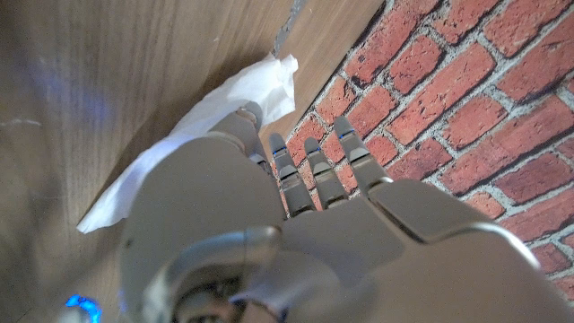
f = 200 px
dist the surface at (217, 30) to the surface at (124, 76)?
6.3 centimeters
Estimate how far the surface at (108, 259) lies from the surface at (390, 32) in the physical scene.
54.1 centimeters
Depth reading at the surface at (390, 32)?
37.1 centimeters
